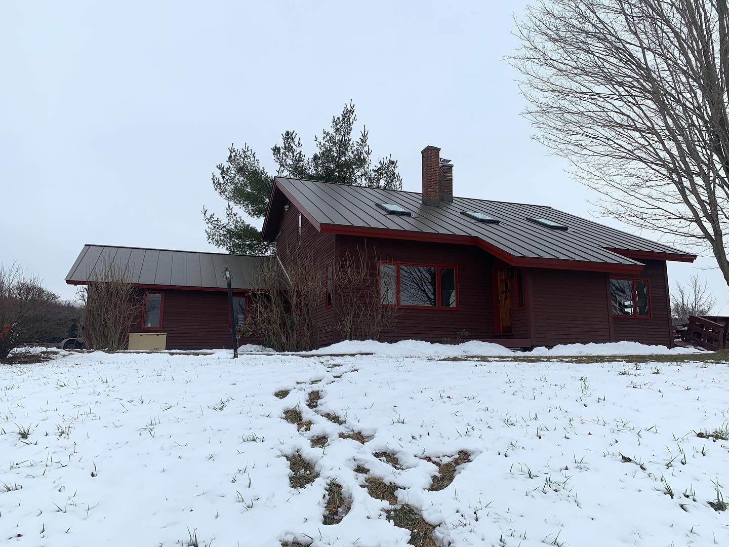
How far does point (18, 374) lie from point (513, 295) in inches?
441

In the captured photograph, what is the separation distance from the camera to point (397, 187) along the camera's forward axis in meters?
27.4

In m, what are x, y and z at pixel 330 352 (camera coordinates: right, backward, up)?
(-0.70, -11.27, -1.61)

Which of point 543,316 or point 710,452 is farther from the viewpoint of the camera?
point 543,316

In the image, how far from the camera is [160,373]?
8195 millimetres

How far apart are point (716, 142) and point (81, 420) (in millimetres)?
10421

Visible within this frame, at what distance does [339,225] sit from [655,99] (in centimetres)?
681

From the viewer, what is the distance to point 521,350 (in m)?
13.8

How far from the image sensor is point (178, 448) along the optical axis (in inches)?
190

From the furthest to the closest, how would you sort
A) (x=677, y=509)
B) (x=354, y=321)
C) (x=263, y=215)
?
(x=263, y=215) > (x=354, y=321) > (x=677, y=509)

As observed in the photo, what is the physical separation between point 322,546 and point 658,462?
9.11 ft

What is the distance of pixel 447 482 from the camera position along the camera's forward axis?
4.35 m

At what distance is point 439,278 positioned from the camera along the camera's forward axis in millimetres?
14797

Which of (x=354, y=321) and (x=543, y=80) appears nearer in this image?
(x=543, y=80)

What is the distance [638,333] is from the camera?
643 inches

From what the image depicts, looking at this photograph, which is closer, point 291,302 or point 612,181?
point 612,181

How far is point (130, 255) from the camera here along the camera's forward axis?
1989cm

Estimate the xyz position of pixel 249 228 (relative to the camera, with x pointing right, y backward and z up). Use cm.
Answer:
(-544, -2614, 215)

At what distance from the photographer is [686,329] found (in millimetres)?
17875

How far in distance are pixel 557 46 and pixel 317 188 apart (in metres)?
9.42

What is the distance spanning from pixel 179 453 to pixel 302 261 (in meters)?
12.7

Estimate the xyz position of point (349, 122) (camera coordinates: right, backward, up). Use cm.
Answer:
(-74, -2712, 742)

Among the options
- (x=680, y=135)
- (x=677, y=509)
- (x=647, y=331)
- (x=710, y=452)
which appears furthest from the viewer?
(x=647, y=331)
